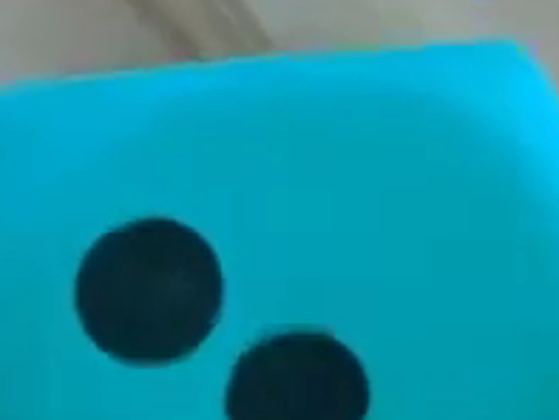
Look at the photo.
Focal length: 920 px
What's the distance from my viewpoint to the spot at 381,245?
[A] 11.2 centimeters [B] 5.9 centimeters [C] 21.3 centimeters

A

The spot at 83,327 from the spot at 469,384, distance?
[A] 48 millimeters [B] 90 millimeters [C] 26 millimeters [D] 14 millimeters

A

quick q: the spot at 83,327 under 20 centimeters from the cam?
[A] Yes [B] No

A

